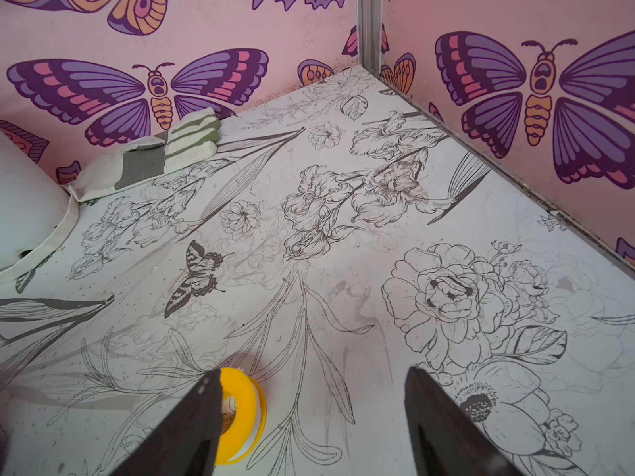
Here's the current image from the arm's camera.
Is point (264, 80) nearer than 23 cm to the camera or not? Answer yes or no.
No

